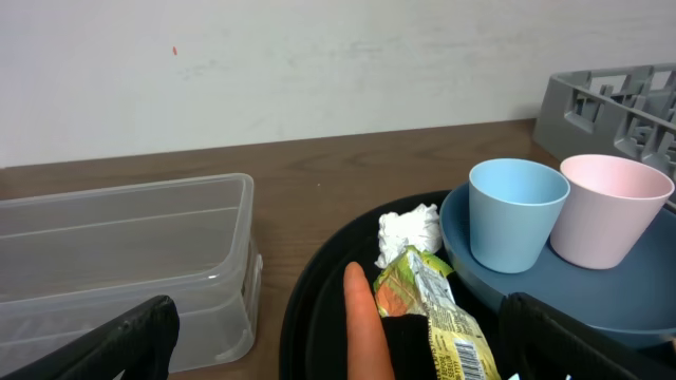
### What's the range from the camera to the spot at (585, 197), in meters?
About 0.269 meters

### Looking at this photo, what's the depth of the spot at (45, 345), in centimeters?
About 21.7 centimeters

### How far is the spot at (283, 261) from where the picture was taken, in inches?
About 13.9 inches

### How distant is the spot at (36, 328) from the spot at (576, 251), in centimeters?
About 40.3 centimeters

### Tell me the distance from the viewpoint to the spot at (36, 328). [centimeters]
About 20.6 centimeters

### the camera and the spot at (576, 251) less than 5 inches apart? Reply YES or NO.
NO

